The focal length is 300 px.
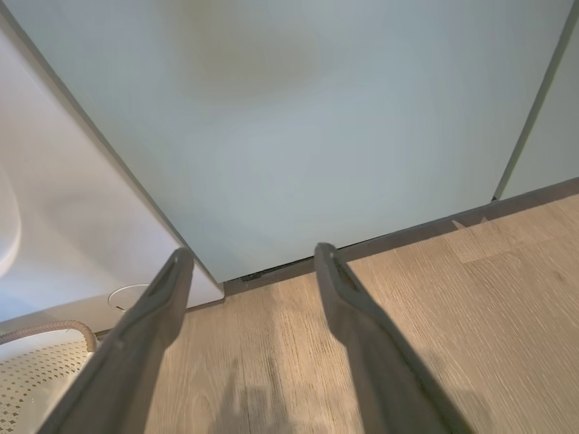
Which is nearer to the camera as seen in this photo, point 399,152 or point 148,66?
point 148,66

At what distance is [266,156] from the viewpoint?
0.292 m

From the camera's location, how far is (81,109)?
0.215 metres

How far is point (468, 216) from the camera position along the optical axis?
54.4 cm

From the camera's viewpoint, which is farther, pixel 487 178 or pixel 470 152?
pixel 487 178

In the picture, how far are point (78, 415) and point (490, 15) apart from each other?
0.342 meters

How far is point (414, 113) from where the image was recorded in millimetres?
298

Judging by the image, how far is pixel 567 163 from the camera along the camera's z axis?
0.413 metres

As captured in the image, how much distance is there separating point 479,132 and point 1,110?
450mm

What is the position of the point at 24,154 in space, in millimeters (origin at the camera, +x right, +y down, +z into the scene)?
(-230, -55, 226)

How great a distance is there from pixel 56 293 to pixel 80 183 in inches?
8.76

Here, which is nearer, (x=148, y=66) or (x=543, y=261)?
(x=148, y=66)

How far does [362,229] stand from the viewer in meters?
0.426

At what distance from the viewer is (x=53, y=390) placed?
1.505 ft

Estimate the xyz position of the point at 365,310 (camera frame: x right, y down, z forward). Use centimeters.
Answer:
(2.0, 2.5, 8.0)

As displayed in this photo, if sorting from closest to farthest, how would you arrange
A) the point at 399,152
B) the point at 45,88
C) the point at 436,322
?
the point at 45,88 → the point at 399,152 → the point at 436,322

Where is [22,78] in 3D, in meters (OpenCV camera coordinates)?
(-0.193, -0.102, 0.186)

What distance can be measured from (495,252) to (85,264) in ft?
1.974

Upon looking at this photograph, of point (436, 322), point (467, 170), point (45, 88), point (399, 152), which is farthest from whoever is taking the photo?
point (436, 322)

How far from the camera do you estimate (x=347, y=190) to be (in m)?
0.358

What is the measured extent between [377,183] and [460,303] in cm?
24.0

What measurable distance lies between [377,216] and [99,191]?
1.109ft

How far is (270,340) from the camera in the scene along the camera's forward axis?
461mm
